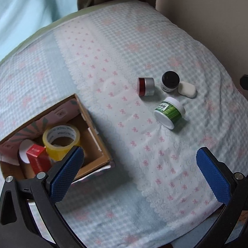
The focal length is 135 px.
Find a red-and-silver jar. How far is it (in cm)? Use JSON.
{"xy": [146, 86], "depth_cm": 34.7}
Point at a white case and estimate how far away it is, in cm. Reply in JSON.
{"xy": [187, 89], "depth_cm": 38.9}
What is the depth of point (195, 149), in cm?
33.6
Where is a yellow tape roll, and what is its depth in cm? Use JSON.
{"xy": [61, 141], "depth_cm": 31.5}
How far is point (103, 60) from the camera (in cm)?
41.1
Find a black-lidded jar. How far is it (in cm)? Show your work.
Location: (170, 81)
Endpoints: (169, 92), (171, 70)
Apparent span = √((171 - 169)² + (92 - 70)²) = 22 px
Physical span ≈ 6.4 cm
Depth = focal length × physical span / apparent span = 135 × 6.4 / 22 = 39.3 cm
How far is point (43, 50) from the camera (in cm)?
40.9
